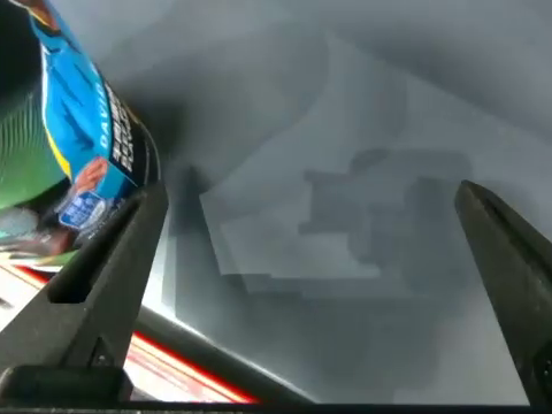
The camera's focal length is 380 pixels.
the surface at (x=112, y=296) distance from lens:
0.088 m
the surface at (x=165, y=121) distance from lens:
0.161 m
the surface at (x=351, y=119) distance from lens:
0.167 m
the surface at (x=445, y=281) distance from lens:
0.150 m
